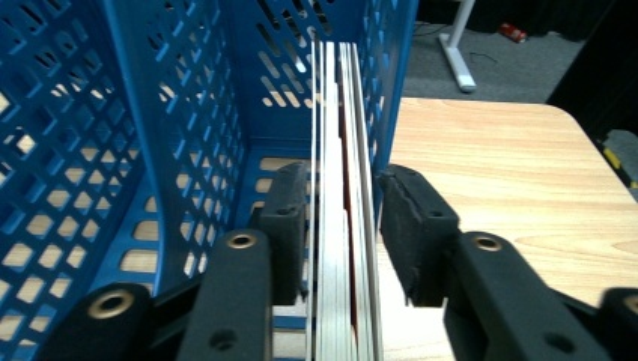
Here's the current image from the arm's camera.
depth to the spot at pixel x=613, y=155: 122.7 cm.
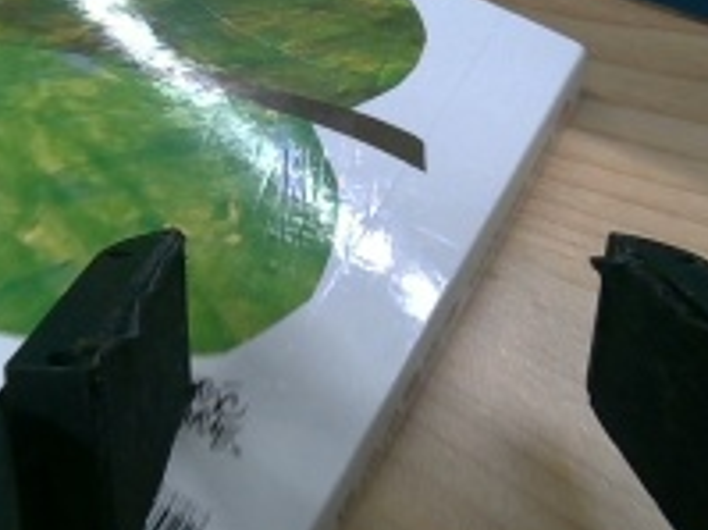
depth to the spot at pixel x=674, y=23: 16.4 cm.
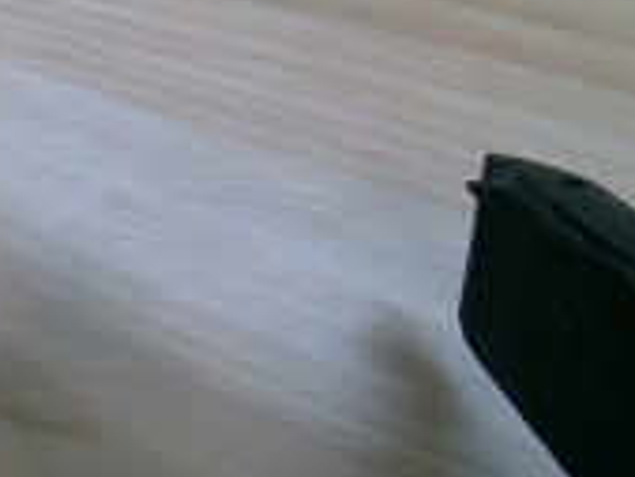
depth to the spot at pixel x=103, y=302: 11.6 cm.
